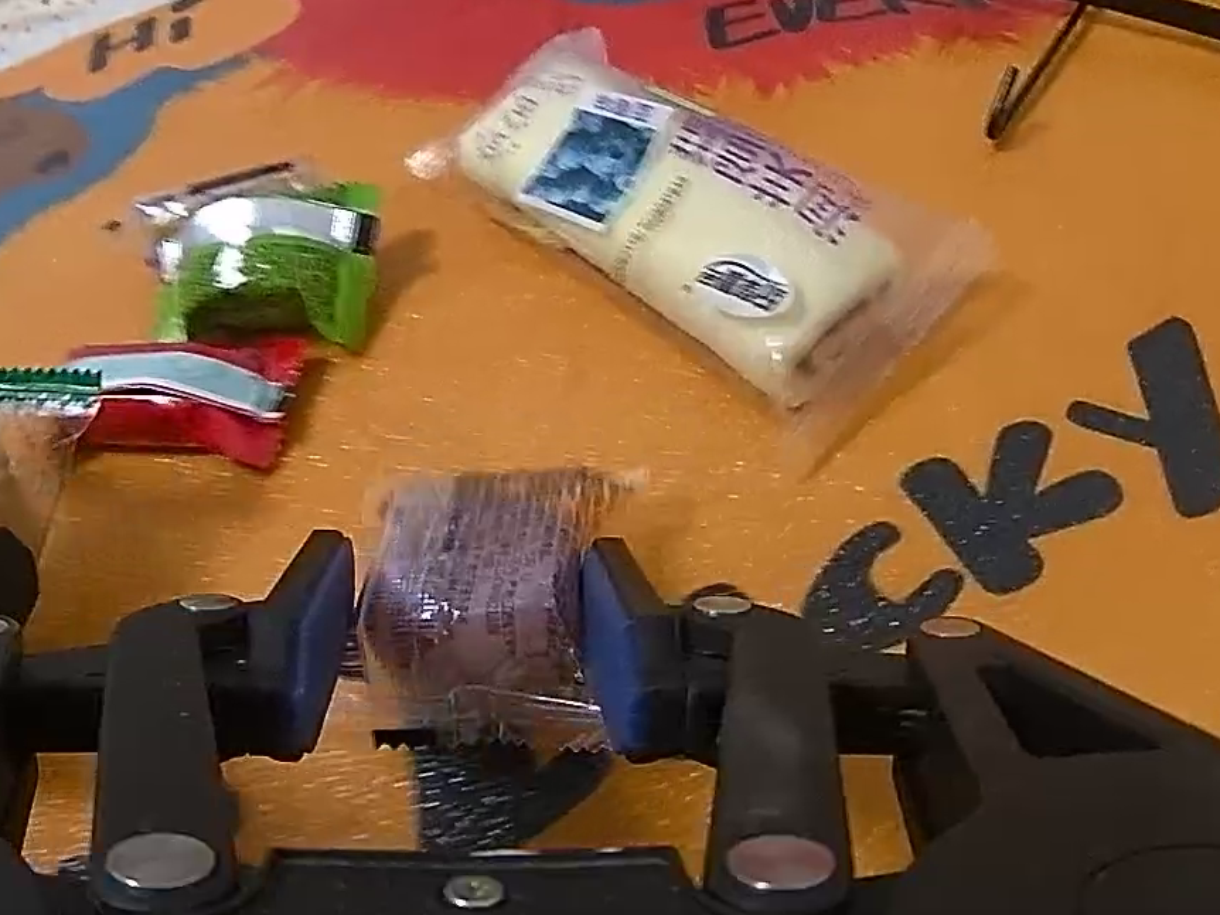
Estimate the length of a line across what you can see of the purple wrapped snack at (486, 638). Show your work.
Real span ≈ 3.9 cm
Endpoints: (477, 744), (502, 470)
Span in pixels = √((502 − 477)² + (744 − 470)²) = 275 px
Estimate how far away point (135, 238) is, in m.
0.317
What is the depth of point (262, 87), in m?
0.371
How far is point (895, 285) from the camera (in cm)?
19.8
